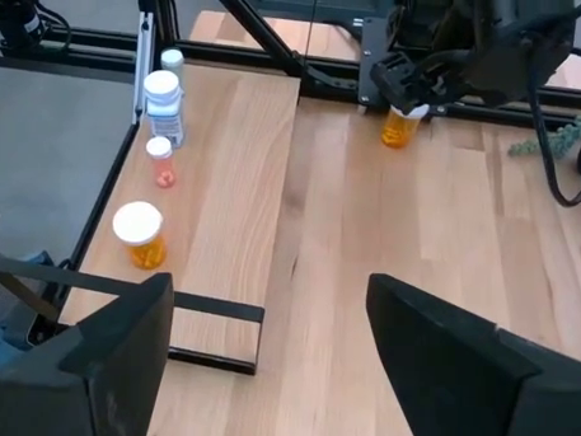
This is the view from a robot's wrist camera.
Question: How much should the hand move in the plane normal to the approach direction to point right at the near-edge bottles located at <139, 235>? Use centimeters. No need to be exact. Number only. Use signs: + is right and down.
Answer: -10, 9

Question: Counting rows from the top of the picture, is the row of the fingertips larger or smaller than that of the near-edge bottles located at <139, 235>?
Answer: larger

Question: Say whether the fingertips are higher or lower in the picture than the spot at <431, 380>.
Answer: higher

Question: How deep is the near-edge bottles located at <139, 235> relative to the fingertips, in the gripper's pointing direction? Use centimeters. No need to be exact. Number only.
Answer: 25

